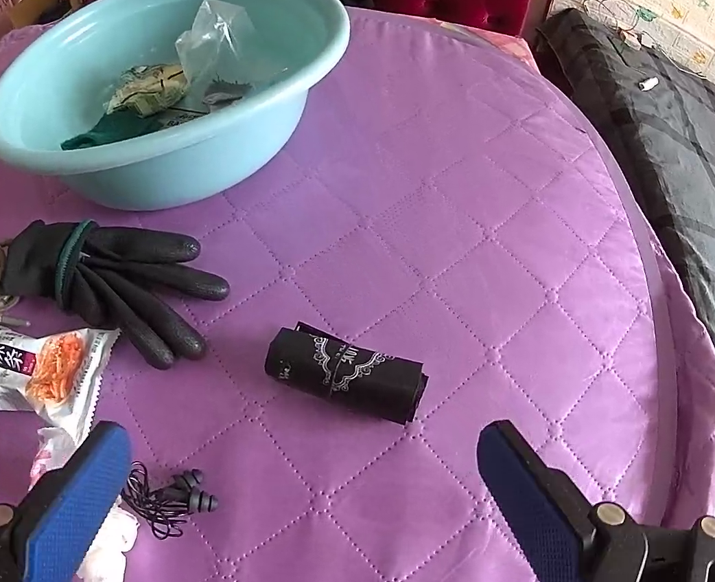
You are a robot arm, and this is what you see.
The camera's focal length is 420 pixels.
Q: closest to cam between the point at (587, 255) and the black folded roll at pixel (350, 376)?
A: the black folded roll at pixel (350, 376)
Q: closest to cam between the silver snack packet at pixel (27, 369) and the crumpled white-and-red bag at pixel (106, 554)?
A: the crumpled white-and-red bag
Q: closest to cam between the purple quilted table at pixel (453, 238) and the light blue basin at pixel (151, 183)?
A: the light blue basin
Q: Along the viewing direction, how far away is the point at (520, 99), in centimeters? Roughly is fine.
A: about 36 centimeters
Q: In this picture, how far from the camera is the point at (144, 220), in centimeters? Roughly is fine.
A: about 27 centimeters
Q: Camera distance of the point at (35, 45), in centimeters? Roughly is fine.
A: about 23 centimeters
